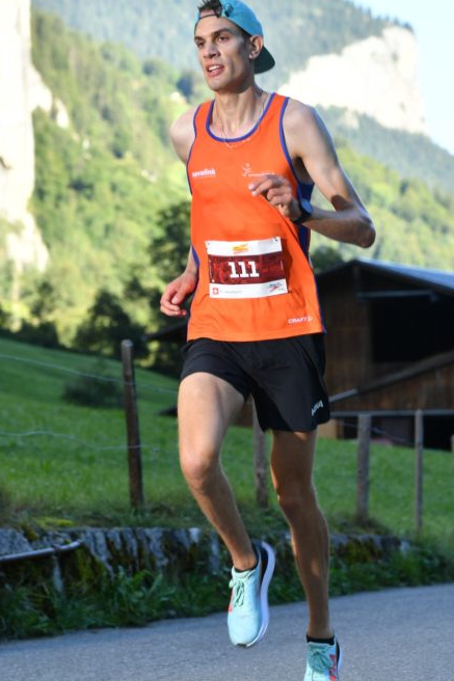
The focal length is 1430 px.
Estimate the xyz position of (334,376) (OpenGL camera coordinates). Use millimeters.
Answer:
(3510, -1176, -46911)

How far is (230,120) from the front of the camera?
5.44 meters

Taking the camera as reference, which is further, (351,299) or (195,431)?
(351,299)

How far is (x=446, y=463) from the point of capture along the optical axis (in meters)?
36.5

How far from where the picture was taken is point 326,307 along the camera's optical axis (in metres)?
48.2

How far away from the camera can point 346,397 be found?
46.4 metres

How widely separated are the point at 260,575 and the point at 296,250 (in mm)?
1260

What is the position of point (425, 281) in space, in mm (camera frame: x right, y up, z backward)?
(6083, 1798, -43941)

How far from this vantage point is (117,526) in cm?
941

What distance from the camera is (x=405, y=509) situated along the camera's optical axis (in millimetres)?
22959

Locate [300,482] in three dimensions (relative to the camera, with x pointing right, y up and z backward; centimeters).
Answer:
(28, -54, -541)

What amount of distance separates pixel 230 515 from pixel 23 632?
258cm

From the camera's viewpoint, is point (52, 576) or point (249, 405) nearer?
point (52, 576)

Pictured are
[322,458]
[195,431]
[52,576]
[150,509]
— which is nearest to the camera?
[195,431]

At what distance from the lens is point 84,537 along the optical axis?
28.8ft

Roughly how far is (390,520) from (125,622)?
9972mm

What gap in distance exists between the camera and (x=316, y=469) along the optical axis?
81.0 feet

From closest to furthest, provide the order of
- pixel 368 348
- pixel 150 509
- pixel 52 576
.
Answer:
pixel 52 576 → pixel 150 509 → pixel 368 348

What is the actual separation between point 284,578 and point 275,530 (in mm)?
852

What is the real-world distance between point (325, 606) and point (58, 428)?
2473 cm

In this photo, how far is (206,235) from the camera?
543 cm

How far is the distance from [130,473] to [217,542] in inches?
32.8

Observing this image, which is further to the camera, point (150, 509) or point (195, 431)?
point (150, 509)
